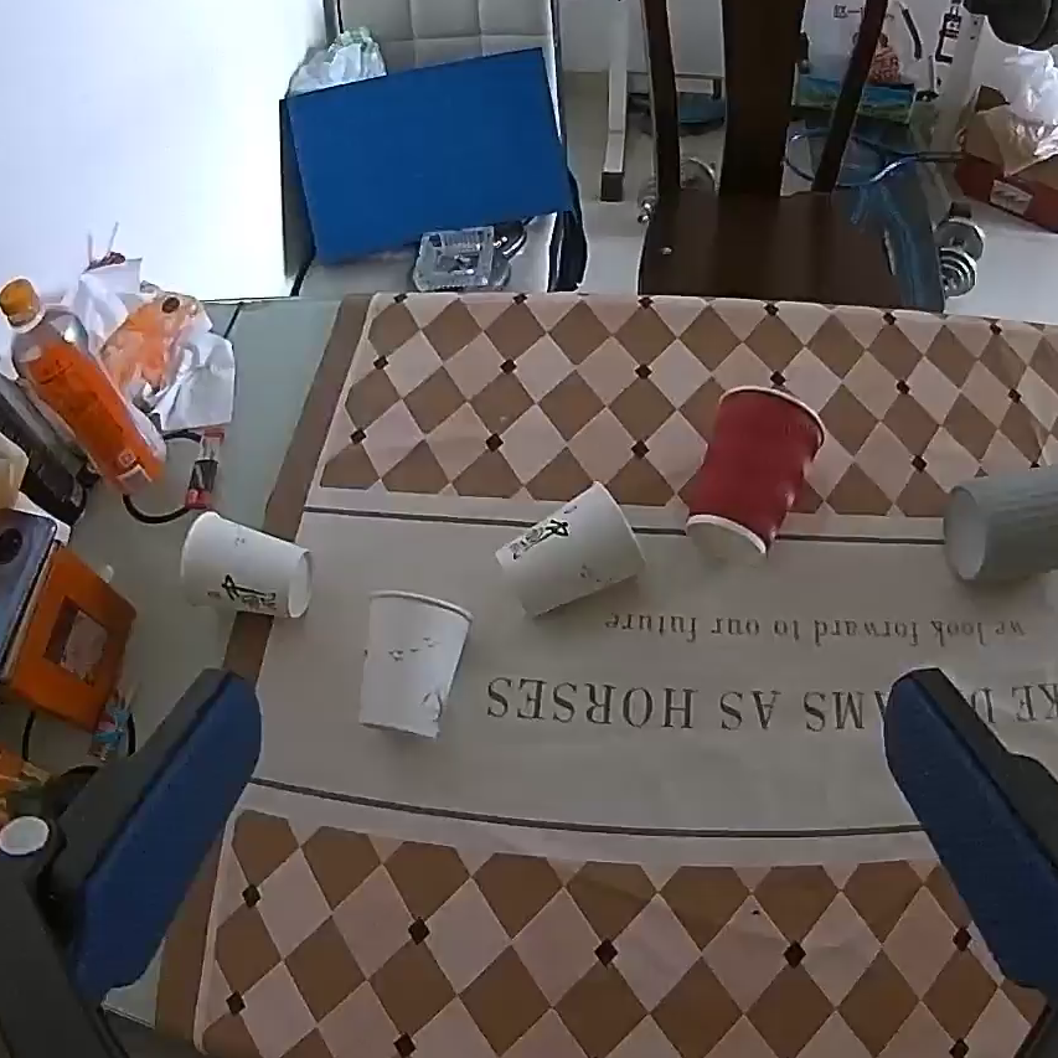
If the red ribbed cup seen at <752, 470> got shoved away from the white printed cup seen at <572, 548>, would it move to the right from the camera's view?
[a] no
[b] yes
[b] yes
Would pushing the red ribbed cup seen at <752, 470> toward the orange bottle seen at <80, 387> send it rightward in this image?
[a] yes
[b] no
[b] no
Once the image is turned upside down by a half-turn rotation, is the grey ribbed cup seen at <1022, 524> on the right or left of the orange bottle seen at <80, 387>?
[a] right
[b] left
[b] left
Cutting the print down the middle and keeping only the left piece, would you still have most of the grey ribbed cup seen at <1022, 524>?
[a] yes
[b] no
[b] no
